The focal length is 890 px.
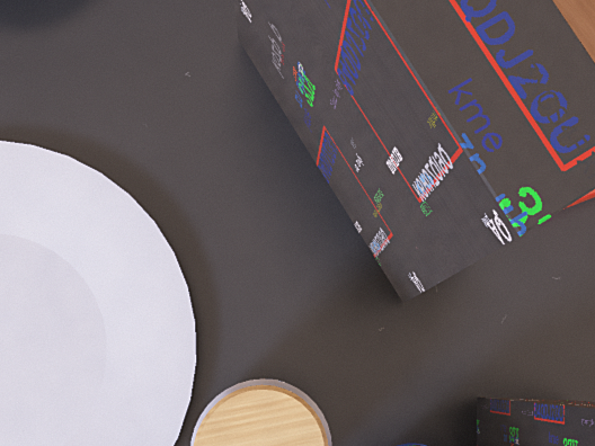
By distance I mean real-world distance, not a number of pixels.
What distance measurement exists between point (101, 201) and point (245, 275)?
94mm

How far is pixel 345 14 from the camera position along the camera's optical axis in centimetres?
32.3

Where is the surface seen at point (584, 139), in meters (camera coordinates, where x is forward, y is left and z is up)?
(0.285, -0.094, 0.027)

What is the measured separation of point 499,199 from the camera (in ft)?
0.922

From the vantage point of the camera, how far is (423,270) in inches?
17.27

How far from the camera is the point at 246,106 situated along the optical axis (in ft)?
1.833

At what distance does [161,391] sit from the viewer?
514 millimetres

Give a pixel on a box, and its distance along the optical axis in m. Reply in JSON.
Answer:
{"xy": [431, 91], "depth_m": 0.286}

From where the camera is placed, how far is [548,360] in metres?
0.536

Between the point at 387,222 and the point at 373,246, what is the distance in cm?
7.3

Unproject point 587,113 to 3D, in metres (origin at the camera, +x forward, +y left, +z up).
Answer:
(0.287, -0.095, 0.036)

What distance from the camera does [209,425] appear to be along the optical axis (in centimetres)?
40.8

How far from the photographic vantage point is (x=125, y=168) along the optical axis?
0.550 meters

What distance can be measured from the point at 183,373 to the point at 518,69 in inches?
11.66
